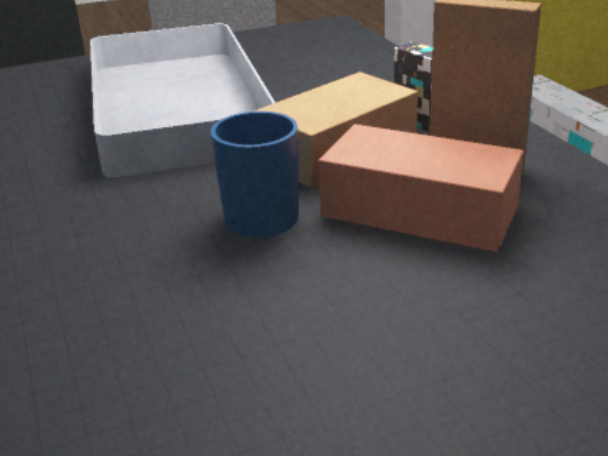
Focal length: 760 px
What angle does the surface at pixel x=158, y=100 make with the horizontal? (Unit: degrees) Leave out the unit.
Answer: 0
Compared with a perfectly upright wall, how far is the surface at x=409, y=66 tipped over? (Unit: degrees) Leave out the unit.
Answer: 0
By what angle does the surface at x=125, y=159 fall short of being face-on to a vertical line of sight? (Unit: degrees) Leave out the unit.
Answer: 90
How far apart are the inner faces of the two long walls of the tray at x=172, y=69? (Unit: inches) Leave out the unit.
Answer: 7.1
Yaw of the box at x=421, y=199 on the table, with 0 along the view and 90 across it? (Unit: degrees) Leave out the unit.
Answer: 63
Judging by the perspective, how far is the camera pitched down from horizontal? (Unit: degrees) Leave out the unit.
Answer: 32
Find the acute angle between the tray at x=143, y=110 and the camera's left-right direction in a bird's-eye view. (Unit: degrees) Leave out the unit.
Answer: 75
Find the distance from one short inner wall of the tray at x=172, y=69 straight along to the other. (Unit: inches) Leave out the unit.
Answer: 13.1
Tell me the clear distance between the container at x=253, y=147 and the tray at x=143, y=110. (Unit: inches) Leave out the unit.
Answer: 3.5
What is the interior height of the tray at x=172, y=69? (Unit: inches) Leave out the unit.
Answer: 1.7
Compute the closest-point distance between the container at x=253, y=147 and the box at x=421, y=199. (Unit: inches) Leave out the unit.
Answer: 0.7
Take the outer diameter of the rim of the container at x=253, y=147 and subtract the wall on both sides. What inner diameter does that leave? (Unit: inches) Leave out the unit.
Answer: 2.6
